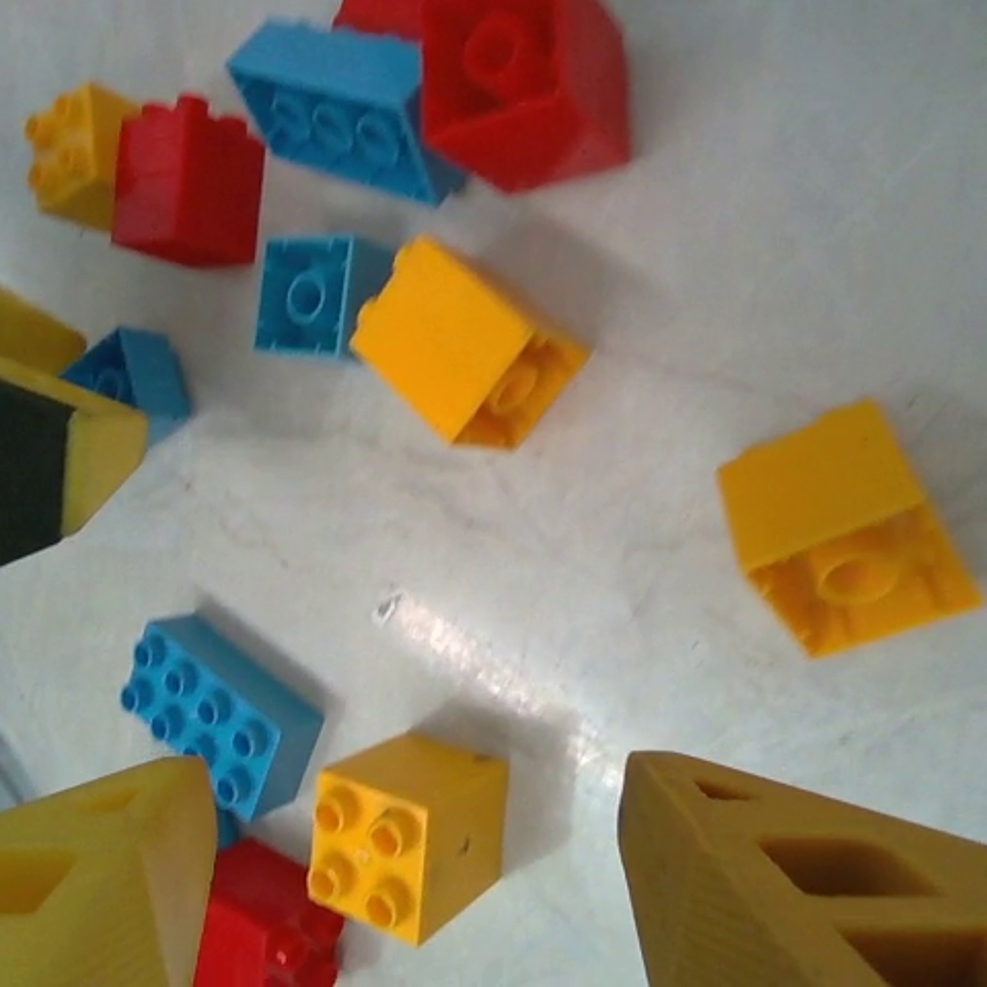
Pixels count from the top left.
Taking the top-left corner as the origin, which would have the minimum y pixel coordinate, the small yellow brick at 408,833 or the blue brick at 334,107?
the blue brick

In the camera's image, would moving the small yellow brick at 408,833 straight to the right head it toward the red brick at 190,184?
no

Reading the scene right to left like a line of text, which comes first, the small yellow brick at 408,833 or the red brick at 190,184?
the small yellow brick

